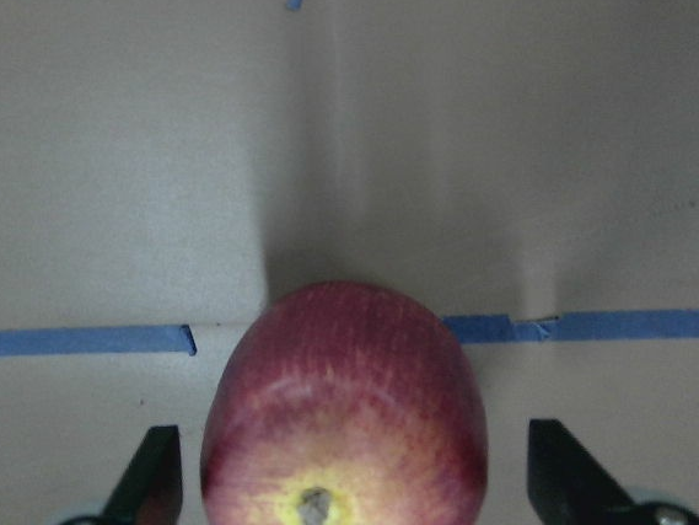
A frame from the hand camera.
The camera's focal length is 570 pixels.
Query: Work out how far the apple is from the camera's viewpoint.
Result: 12.2 centimeters
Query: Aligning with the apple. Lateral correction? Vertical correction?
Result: left 0.3 centimeters; up 2.1 centimeters
